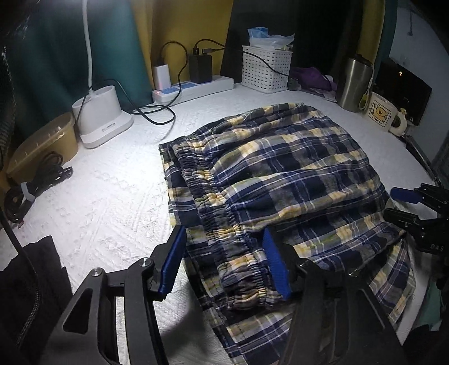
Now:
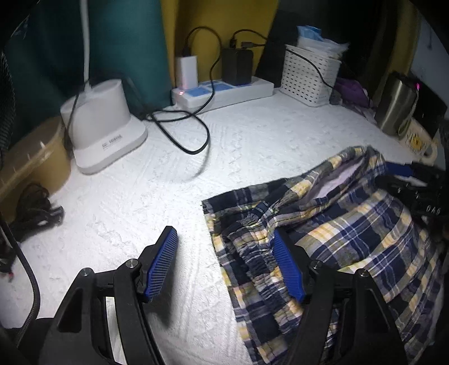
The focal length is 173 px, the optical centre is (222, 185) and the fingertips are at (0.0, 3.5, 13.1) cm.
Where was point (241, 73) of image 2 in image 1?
[203, 73]
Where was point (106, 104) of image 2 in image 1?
[104, 101]
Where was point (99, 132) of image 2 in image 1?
[99, 122]
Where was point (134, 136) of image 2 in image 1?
[123, 122]
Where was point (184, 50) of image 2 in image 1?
[159, 61]
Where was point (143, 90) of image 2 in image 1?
[129, 91]
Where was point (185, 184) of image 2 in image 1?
[154, 145]
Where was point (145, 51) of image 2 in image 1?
[129, 64]
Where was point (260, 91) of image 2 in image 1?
[221, 85]
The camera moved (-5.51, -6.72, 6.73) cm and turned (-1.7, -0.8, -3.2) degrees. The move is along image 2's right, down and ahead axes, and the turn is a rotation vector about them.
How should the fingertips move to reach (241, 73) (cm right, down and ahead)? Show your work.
Same point in image 1: (203, 73)
Lens distortion: too large to triangulate
Estimated depth ≈ 24.6 cm
Right of the camera ≈ 3.3 cm
Down from the camera ≈ -19.0 cm
From the fingertips = (right, down, depth) - fingertips = (3.3, -19.0, 24.6) - (0.0, 3.5, 13.1) = (3.3, -22.5, 11.5) cm
Would the fingertips close on that exact spot? no
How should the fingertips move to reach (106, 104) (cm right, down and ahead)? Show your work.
Same point in image 1: (104, 101)
Lens distortion: too large to triangulate
Estimated depth ≈ 15.8 cm
Right of the camera ≈ -14.1 cm
Down from the camera ≈ -9.9 cm
From the fingertips = (right, down, depth) - fingertips = (-14.1, -9.9, 15.8) - (0.0, 3.5, 13.1) = (-14.1, -13.4, 2.7) cm
Would the fingertips close on that exact spot? no
